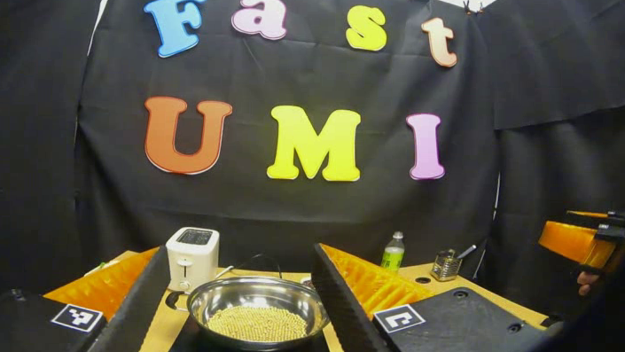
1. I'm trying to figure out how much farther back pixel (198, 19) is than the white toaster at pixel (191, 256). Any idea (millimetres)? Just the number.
271
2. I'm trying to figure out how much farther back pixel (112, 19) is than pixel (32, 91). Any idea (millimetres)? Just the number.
257
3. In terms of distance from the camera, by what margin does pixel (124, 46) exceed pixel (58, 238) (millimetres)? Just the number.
152
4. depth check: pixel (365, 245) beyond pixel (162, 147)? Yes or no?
Yes.
